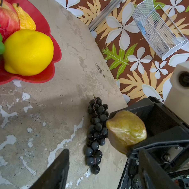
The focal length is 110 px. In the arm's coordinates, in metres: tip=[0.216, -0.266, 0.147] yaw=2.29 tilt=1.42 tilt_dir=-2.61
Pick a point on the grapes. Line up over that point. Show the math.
Grapes: at (96, 132)
Where the gripper would land: (27, 184)
Offset right in the picture ~ 0.101 m
Offset up in the picture ~ 0.109 m
Picture right, in the arm's axes = (cos(yaw), sin(yaw)) = (cos(2.29), sin(2.29)) = (-0.659, 0.752)
Picture up, in the arm's axes = (-sin(yaw), cos(yaw)) = (-0.752, -0.659)
Move = offset right * picture right + offset up * picture up = 0.101 * (-0.659, 0.752) + 0.109 * (-0.752, -0.659) = (-0.149, 0.004) m
New position = tip + move = (0.216, -0.266) + (-0.149, 0.004) = (0.067, -0.262) m
Distance to move = sqrt((-0.149)**2 + 0.004**2) = 0.149 m
Lined up to begin with (within 0.02 m)? 0.149 >= 0.02, so no
